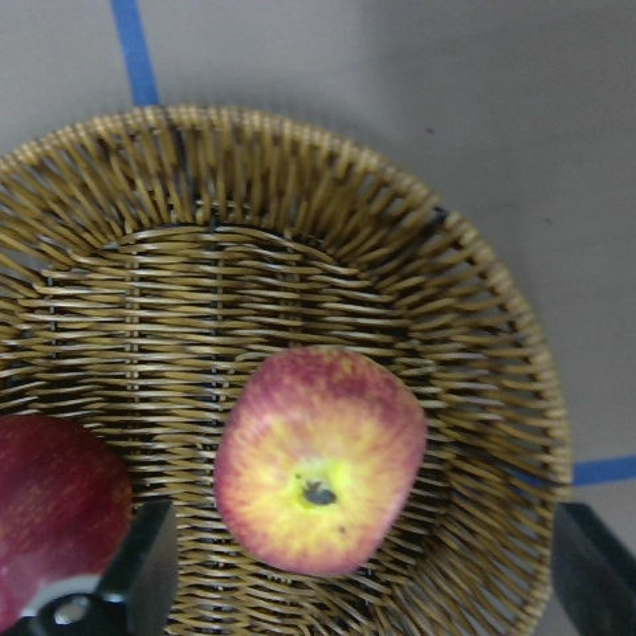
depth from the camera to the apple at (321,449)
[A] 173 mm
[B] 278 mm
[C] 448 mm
[A]
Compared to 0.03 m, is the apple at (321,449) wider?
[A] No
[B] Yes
[B]
